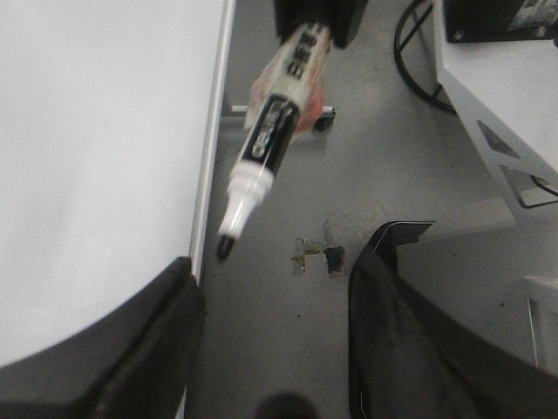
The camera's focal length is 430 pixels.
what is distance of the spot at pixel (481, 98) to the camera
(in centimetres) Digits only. 38.5
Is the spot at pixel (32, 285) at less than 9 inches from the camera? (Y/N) N
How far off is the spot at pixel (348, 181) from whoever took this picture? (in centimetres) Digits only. 105.0
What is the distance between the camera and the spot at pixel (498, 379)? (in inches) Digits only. 2.4
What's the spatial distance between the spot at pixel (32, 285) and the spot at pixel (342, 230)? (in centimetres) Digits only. 77.2
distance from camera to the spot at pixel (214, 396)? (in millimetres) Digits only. 892
